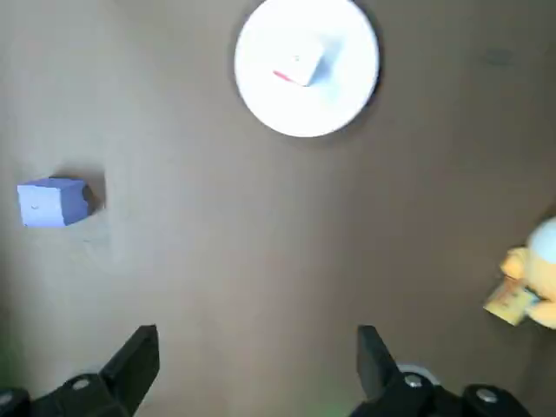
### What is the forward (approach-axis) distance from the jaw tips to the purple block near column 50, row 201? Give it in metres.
Approximately 0.30 metres.

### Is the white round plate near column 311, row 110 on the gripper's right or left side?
Right.

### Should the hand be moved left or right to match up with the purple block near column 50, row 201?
Left.

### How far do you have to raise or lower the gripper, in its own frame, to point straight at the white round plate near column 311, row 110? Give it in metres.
Up by 0.15 metres.

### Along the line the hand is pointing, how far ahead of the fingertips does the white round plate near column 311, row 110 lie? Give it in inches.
Approximately 13 inches.

